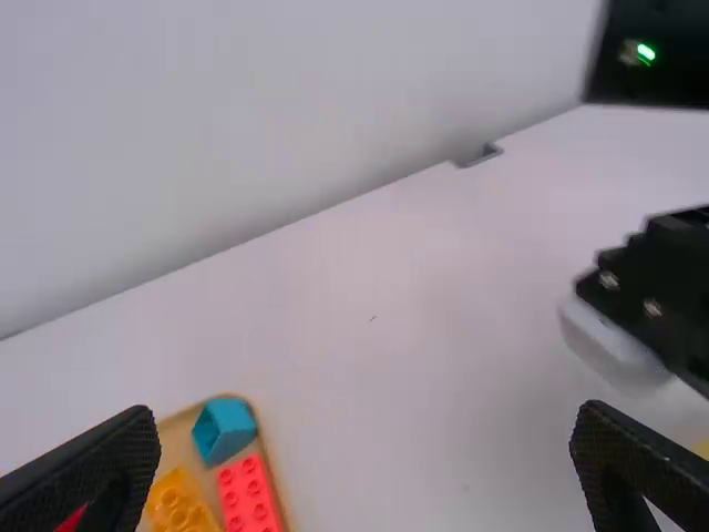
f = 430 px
Question: how far to the orange studded block at pixel <178, 502> from the fingertips
Answer: Around 24.4 cm

